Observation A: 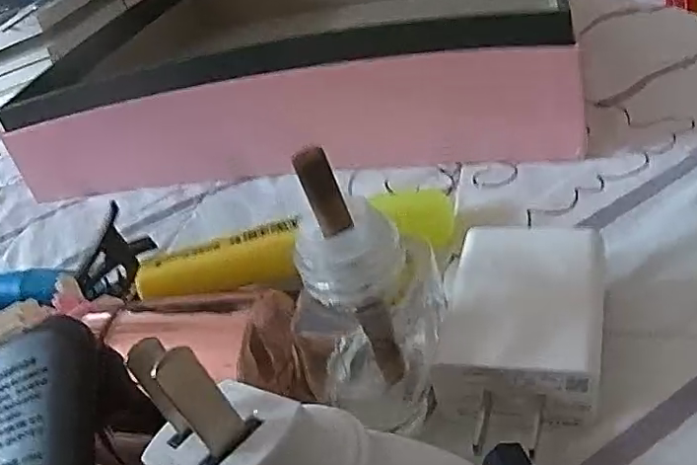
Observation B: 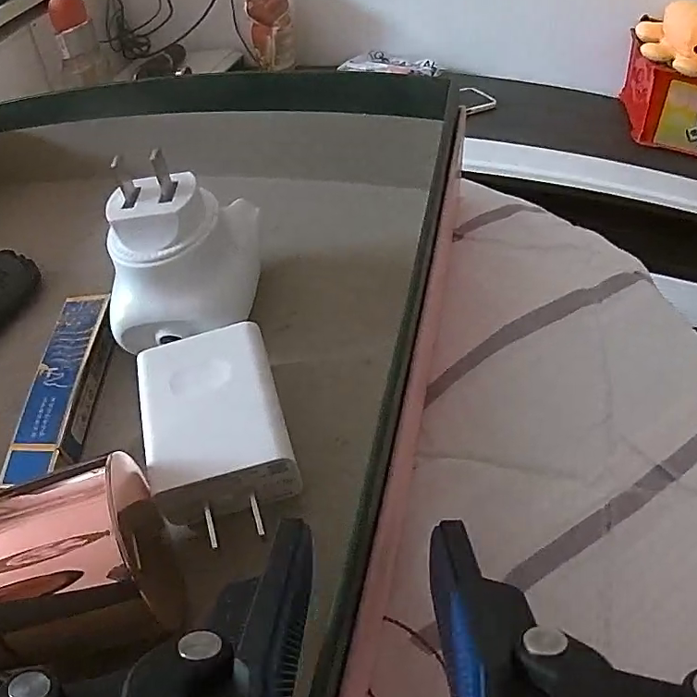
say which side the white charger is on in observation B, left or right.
left
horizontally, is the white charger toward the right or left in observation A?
right
